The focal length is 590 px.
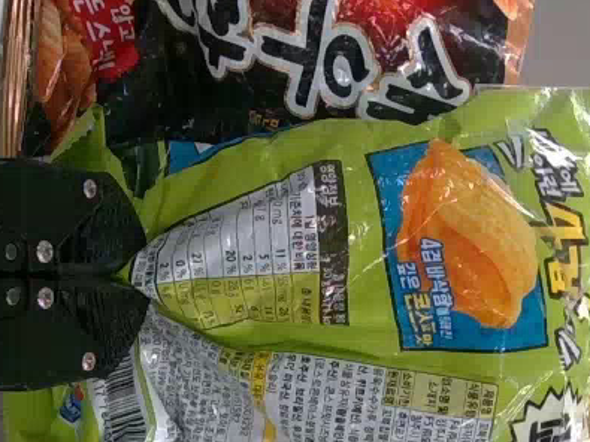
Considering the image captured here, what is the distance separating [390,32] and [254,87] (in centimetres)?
5.3

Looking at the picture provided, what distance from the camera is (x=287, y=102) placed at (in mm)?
221

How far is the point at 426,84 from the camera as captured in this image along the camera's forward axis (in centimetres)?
21.8

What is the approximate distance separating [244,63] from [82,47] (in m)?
0.06

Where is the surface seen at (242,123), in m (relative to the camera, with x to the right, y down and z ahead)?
(-0.019, -0.036, 0.225)

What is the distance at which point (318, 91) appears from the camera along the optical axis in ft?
0.72

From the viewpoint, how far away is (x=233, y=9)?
0.715 ft

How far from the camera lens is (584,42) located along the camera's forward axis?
157.5 centimetres

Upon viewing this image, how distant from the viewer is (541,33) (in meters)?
1.58

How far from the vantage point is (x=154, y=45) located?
230 mm

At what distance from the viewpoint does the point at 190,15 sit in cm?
22.5

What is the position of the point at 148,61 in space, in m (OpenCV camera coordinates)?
(-0.054, -0.059, 0.230)

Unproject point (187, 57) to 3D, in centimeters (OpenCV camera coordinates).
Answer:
(-3.9, -6.1, 22.9)

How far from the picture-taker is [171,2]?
8.94 inches

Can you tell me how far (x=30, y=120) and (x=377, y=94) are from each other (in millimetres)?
122
